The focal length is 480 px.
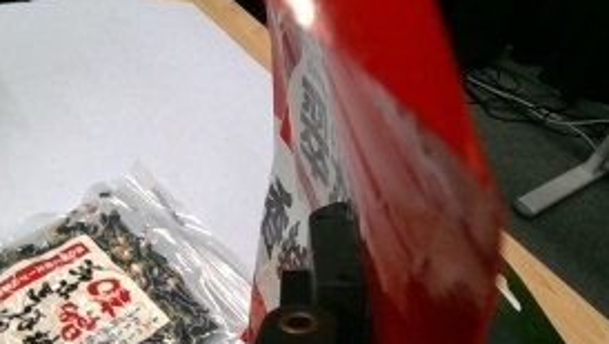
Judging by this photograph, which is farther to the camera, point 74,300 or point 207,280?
point 207,280

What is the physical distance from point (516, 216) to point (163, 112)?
1.259m

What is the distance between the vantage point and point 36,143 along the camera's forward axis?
432 millimetres

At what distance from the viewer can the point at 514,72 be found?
2094mm

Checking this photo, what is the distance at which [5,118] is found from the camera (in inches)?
17.62

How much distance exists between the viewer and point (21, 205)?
37.9 cm

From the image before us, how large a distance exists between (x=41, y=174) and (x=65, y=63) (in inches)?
6.66

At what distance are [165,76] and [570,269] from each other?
1.259m

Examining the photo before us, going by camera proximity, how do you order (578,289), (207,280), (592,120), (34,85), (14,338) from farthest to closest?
(592,120) > (578,289) > (34,85) > (207,280) > (14,338)

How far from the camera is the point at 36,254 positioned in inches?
13.12

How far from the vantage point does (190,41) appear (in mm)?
593

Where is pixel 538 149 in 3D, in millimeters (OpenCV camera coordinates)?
(835, -78, 1717)

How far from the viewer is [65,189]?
1.305ft

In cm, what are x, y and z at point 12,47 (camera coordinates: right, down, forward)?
(-31.3, -13.3, 53.0)

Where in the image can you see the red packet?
(383, 154)

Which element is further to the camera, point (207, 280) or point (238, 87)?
point (238, 87)

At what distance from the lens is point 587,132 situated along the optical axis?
1823 millimetres

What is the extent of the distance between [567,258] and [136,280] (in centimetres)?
136.3
